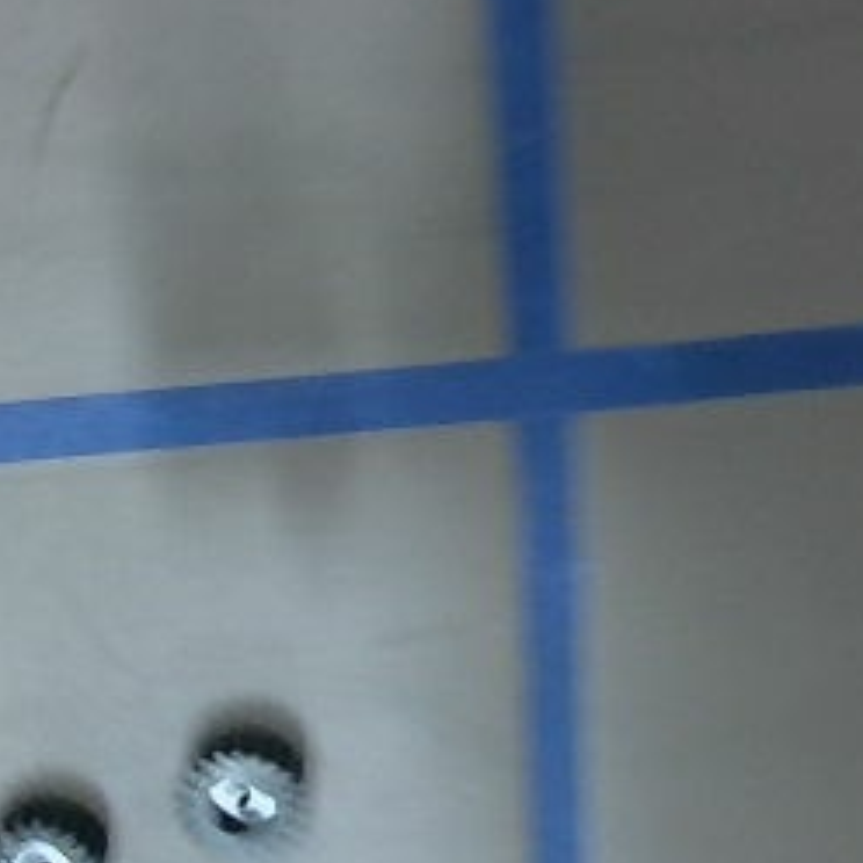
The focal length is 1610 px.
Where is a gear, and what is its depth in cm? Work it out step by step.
Location: (241, 781)
Edges: (182, 788), (304, 788)
Size in the image = 304 - 182 = 122 px
True size: about 2.1 cm
Depth = focal length * true size / size in the image = 1610 * 2.1 / 122 = 27.7 cm
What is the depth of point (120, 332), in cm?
24.8
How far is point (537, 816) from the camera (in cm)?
27.3
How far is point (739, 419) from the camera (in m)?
0.252
